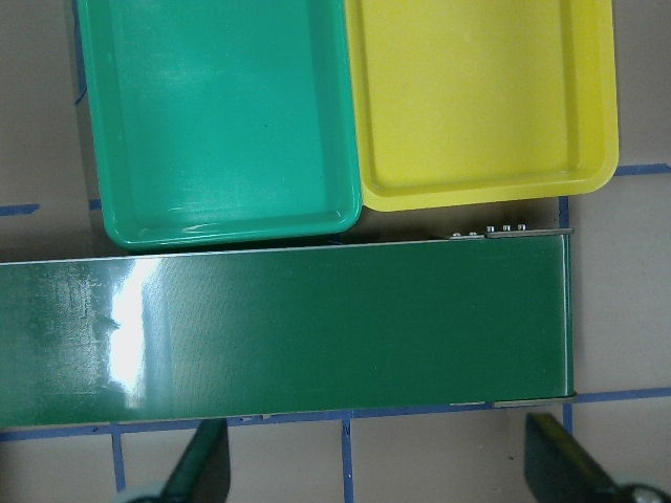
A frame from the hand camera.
Range to the point at (576, 82)? Tell me briefly. 19.3 inches from the camera.
Range to the point at (27, 134)? Tell me briefly. 19.4 inches from the camera.
Range to the point at (17, 405)? Tell me briefly. 17.6 inches from the camera.
Range to the point at (325, 315)? Tell me briefly. 17.5 inches from the camera.
Range to the point at (488, 355)? Tell me briefly. 17.7 inches from the camera.
Range to the point at (64, 174)? Tell me briefly. 19.5 inches from the camera.
How far is the point at (27, 134) away from the point at (576, 82)? Tell me briefly. approx 22.1 inches
How far away from the viewer does the point at (579, 397) sit? Tell me briefly. Roughly 20.6 inches from the viewpoint.
